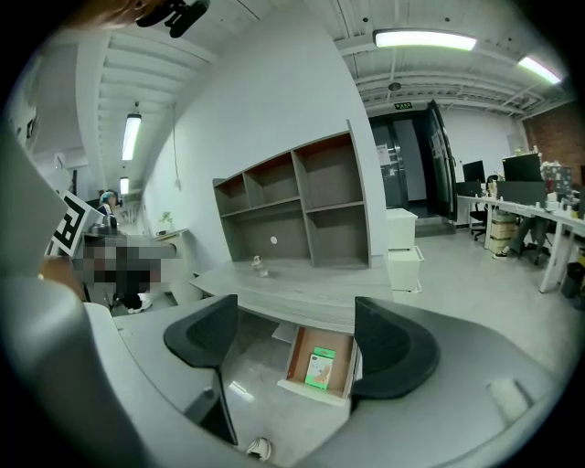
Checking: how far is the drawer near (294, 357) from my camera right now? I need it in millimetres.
Approximately 347 millimeters.
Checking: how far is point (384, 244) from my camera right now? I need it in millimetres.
Approximately 583 millimeters.
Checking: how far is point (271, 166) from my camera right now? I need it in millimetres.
Approximately 694 millimeters.
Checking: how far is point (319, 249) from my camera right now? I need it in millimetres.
Approximately 700 millimeters.
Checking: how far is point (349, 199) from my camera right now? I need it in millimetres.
Approximately 601 millimeters.
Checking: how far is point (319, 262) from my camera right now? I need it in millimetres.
Approximately 673 millimeters.
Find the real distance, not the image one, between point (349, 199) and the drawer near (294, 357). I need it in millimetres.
Approximately 657 millimeters.
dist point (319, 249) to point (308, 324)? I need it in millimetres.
Approximately 424 millimeters.
